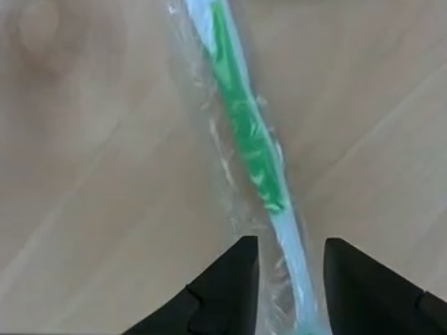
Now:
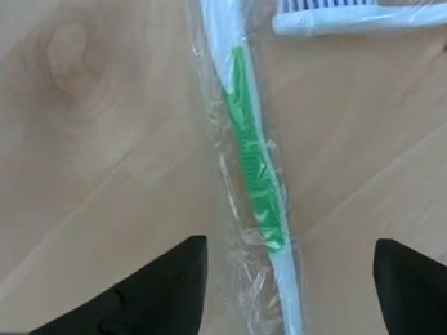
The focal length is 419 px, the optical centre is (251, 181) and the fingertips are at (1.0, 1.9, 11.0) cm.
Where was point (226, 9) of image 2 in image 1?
out of view
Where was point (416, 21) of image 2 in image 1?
out of view
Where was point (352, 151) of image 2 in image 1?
[348, 101]
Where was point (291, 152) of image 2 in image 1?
[283, 108]
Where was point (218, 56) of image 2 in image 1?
[196, 12]
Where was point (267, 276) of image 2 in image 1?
[269, 239]
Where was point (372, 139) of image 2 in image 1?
[369, 87]
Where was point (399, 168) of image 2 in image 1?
[402, 115]
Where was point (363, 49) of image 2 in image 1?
out of view
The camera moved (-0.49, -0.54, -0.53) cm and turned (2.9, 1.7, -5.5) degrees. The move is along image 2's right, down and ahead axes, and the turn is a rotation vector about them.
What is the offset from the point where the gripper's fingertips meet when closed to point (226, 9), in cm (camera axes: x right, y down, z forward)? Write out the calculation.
In image 1: out of view, so can't triangulate
Estimated depth ≈ 12.8 cm
Right of the camera = (x - centre x) × depth / focal length = (226 - 251) × 12.8 / 419 = -0.8 cm
Down from the camera = (y - centre y) × depth / focal length = (9 - 181) × 12.8 / 419 = -5.3 cm
From the fingertips = (right, down, depth) - fingertips = (-0.8, -5.3, 12.8) - (1.0, 1.9, 11.0) = (-1.8, -7.2, 1.8) cm
Between the fingers? no
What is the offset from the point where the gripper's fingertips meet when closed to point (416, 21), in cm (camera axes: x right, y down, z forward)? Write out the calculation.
In image 1: out of view, so can't triangulate
Estimated depth ≈ 12.9 cm
Right of the camera = (x - centre x) × depth / focal length = (416 - 251) × 12.9 / 419 = 5.1 cm
Down from the camera = (y - centre y) × depth / focal length = (21 - 181) × 12.9 / 419 = -4.9 cm
From the fingertips = (right, down, depth) - fingertips = (5.1, -4.9, 12.9) - (1.0, 1.9, 11.0) = (4.1, -6.8, 1.9) cm
Between the fingers? no
